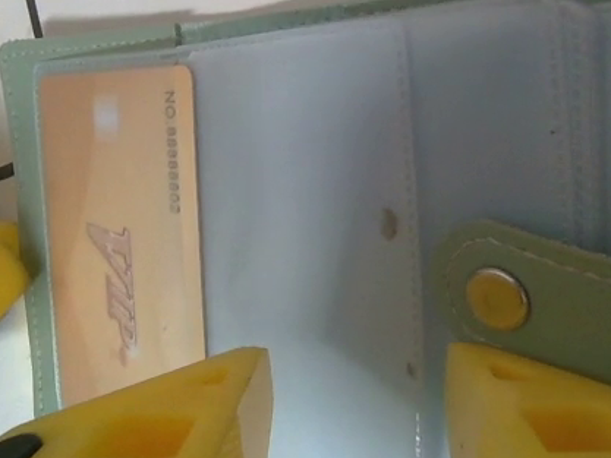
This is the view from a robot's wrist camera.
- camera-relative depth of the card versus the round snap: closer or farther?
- Farther
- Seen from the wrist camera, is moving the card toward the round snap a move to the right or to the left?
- Right
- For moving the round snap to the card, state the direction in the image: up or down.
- Up
